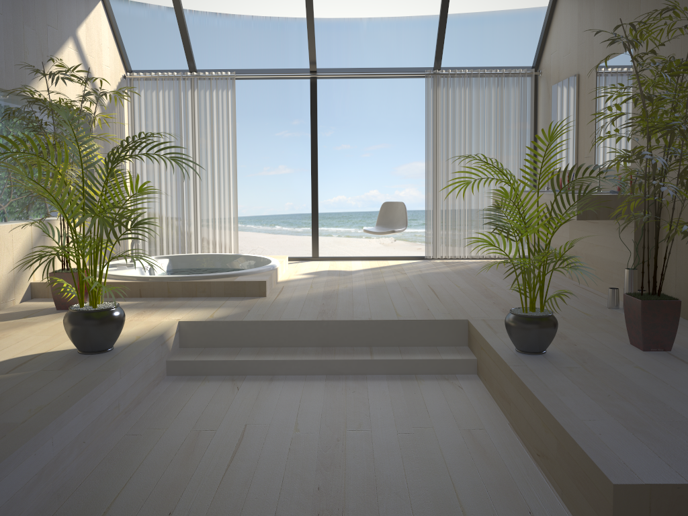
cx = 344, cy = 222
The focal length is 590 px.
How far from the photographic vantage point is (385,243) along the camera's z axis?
1701 centimetres

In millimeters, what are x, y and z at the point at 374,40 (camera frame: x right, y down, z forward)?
(858, -5097, 16687)

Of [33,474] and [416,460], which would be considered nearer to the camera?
[33,474]

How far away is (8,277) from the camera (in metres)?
4.29

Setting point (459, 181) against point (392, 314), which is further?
point (392, 314)

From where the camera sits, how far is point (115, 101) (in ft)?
14.4

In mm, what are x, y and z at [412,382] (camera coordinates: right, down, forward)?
(390, 907, 3364)

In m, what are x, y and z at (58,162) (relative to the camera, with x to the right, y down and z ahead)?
(-1.41, -0.30, 2.94)

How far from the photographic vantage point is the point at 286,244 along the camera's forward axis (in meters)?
16.9

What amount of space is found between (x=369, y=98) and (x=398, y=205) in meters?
10.9

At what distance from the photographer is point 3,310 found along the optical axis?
4.16 metres

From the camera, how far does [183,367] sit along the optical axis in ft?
11.5

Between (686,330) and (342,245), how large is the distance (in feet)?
45.2

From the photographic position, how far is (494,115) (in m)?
6.52

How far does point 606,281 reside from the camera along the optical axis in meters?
4.56

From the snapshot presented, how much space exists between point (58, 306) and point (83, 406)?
6.40ft

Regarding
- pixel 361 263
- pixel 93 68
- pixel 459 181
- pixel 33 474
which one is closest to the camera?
pixel 33 474

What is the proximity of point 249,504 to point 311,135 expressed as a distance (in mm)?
4981

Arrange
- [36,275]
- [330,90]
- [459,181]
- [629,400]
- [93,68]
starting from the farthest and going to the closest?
[330,90] → [93,68] → [36,275] → [459,181] → [629,400]

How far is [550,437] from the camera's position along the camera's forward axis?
2217mm

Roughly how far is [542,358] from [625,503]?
4.06ft

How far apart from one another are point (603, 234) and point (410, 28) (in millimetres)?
13167
